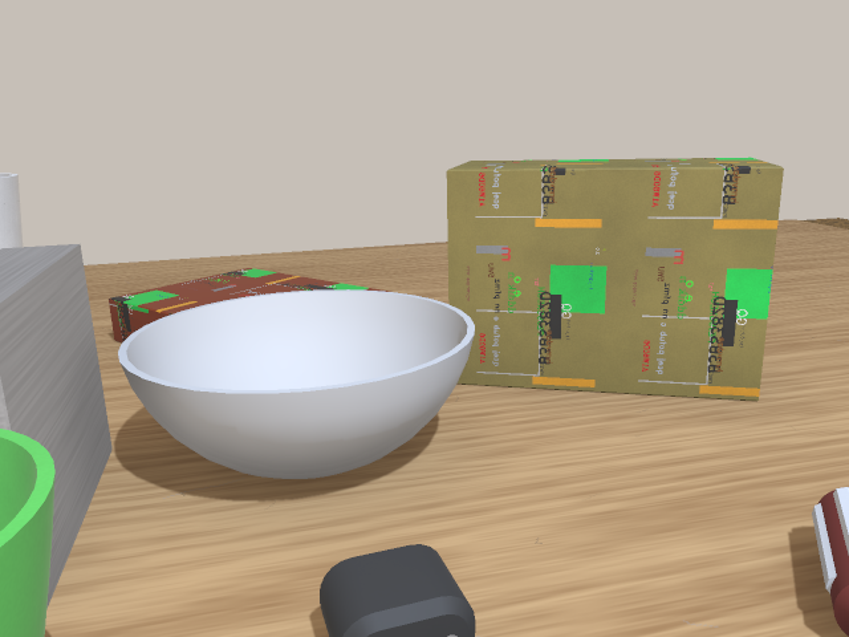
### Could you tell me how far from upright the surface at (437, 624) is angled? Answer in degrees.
about 1°

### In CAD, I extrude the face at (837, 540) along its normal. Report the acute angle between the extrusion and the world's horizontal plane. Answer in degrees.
about 38°

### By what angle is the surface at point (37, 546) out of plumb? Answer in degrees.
about 10°

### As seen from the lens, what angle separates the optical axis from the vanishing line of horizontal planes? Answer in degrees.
about 16°

